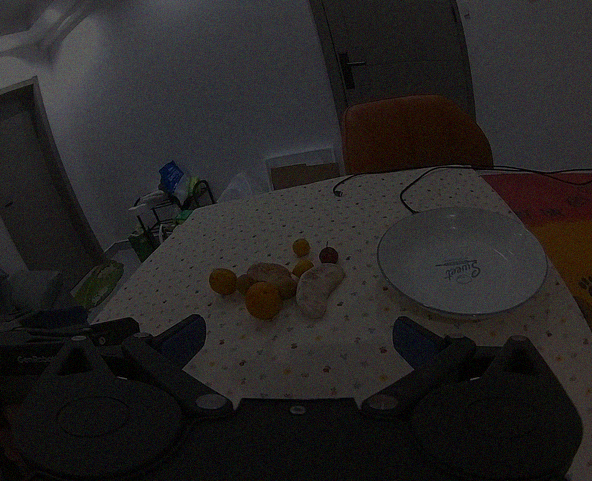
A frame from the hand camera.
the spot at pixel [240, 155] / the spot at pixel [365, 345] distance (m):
1.85
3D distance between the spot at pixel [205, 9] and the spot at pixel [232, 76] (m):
0.55
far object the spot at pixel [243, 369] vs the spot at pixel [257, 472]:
spot at pixel [243, 369]
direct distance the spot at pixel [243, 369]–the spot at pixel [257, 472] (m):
0.26
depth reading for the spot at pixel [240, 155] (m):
1.93
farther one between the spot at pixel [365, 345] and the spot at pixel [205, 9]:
spot at pixel [205, 9]
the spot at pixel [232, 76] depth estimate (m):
1.64
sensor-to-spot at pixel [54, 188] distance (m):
2.02
